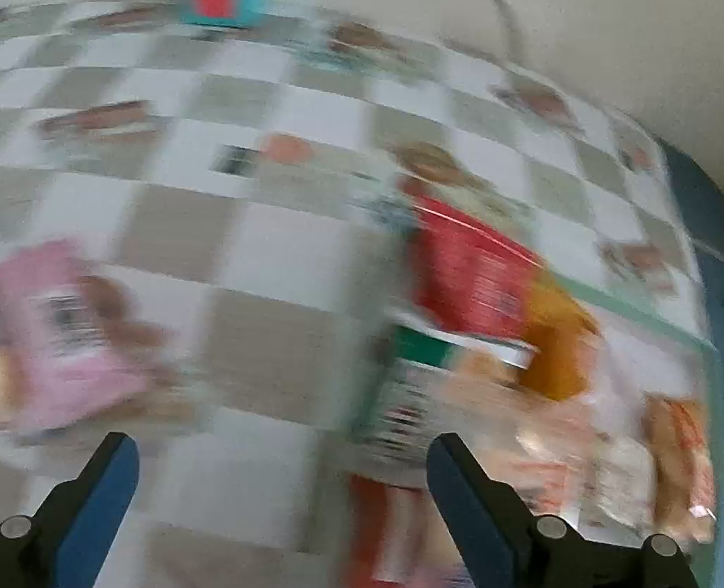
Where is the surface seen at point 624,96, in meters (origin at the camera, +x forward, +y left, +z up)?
(0.431, -0.336, 0.244)

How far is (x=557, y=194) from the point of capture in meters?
0.331

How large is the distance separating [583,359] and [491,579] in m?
0.157

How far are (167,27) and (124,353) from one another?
326 millimetres

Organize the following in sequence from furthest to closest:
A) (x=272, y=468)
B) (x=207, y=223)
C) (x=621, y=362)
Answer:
1. (x=621, y=362)
2. (x=207, y=223)
3. (x=272, y=468)

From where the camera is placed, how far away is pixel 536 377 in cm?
20.9

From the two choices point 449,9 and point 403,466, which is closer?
point 403,466

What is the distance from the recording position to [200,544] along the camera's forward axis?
0.167 m

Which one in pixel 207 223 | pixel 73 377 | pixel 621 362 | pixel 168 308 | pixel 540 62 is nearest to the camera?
pixel 73 377

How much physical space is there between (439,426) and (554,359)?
0.239 feet

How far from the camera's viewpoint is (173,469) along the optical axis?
0.179 m

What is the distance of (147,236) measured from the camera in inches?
9.05

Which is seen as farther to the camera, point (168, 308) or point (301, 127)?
point (301, 127)

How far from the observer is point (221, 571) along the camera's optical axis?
6.43 inches

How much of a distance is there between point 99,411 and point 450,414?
16.7cm

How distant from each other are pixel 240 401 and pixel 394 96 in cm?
27.0

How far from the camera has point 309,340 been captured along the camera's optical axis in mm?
225

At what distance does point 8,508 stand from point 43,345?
9.1 cm

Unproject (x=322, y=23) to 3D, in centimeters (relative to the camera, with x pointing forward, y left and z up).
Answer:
(37.4, 2.7, 26.9)

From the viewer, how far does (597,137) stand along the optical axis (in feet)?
1.298

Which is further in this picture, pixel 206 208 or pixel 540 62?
pixel 540 62

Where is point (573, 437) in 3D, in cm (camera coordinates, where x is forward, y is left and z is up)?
(19.7, -11.1, -7.0)

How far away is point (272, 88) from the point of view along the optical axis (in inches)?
12.20
